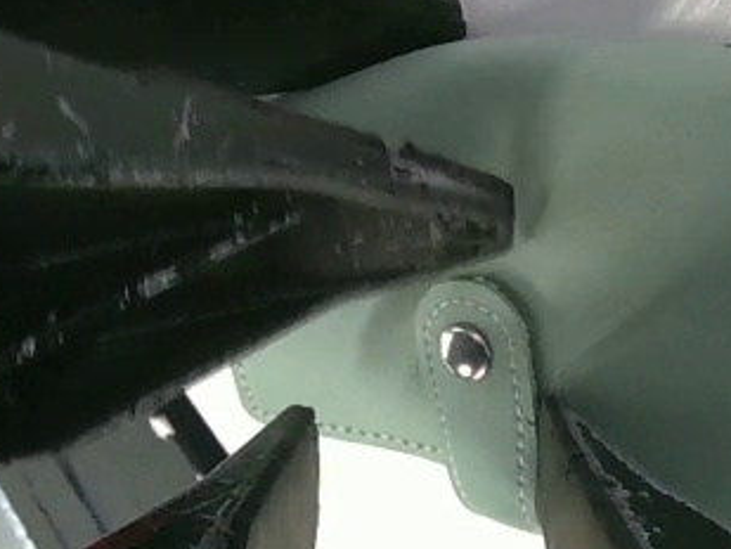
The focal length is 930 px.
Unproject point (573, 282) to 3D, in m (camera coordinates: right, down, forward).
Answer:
(0.030, 0.001, 0.133)

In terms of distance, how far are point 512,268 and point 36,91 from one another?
0.248ft

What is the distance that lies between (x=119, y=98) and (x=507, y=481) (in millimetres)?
90

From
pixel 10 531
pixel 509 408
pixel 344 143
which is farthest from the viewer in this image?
pixel 10 531

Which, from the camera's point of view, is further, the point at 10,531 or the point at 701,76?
the point at 10,531

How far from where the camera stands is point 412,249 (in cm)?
12.8

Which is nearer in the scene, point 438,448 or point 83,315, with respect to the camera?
point 83,315

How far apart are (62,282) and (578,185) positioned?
2.73 inches

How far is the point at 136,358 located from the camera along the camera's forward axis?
132 mm

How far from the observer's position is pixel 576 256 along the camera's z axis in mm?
132

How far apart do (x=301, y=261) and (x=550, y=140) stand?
0.130 feet

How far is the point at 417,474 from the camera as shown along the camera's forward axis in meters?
0.192

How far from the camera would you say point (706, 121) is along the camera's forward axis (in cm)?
11.6

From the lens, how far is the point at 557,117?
13.0 cm

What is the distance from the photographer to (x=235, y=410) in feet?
0.785

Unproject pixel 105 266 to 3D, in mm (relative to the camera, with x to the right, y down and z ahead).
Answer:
(-31, -1, 115)

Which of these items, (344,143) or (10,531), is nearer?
(344,143)

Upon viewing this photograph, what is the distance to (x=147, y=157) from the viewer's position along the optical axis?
0.305ft

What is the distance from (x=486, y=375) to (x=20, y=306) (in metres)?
0.069

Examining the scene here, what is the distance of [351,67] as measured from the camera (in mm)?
158

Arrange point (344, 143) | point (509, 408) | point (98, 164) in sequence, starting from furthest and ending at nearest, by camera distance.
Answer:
point (509, 408), point (344, 143), point (98, 164)

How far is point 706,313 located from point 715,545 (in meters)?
0.041

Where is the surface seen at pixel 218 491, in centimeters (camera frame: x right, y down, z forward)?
(-1.6, 2.4, 10.6)
